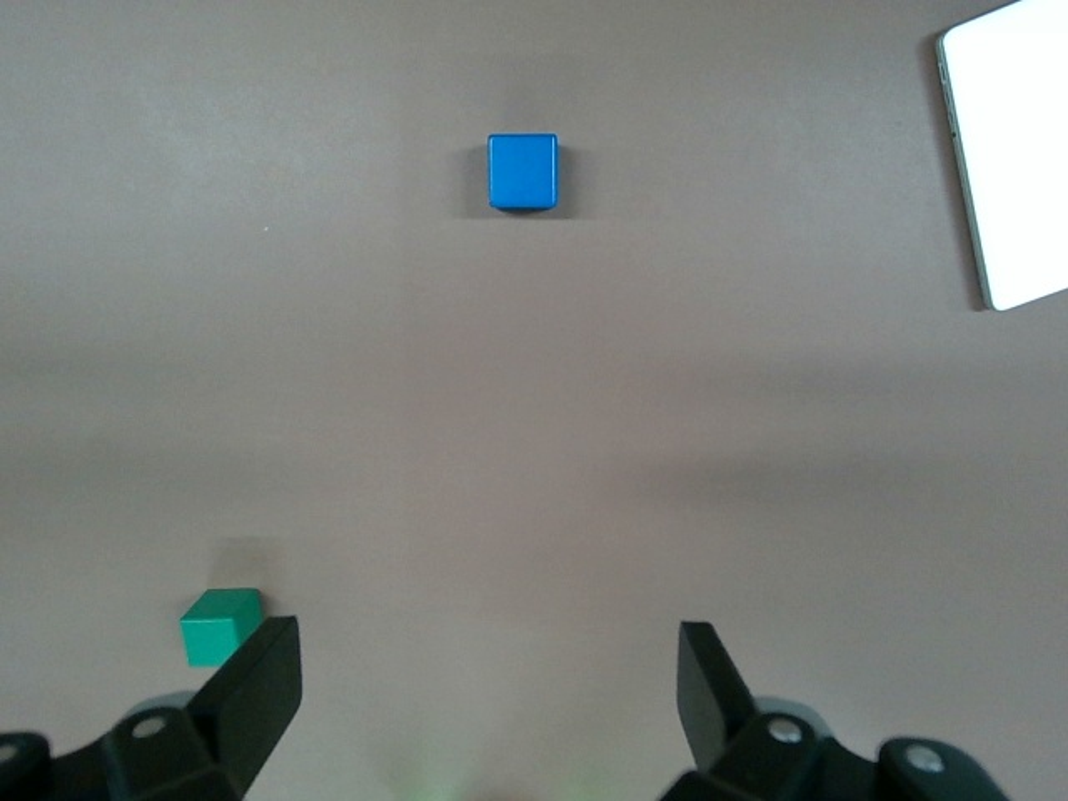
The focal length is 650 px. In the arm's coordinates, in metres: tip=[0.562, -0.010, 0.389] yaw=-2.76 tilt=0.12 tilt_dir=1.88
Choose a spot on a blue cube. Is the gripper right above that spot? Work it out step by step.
Blue cube: pixel (523, 172)
Spot straight below the gripper: (524, 366)
Error right in the image ~ 0.003 m
Error up in the image ~ 0.150 m
Image right, in the arm's axes = (cos(yaw), sin(yaw)) = (cos(-2.76), sin(-2.76)) = (-0.928, -0.372)
Image up, in the arm's axes = (-sin(yaw), cos(yaw)) = (0.372, -0.928)
Move = error right * image right + error up * image up = 0.003 * (-0.928, -0.372) + 0.150 * (0.372, -0.928) = (0.053, -0.140) m
New position = tip + move = (0.562, -0.010) + (0.053, -0.140) = (0.615, -0.150) m
Distance to move = sqrt(0.053**2 + (-0.140)**2) = 0.150 m
Lined up (within 0.02 m)? 0.150 >= 0.02, so no
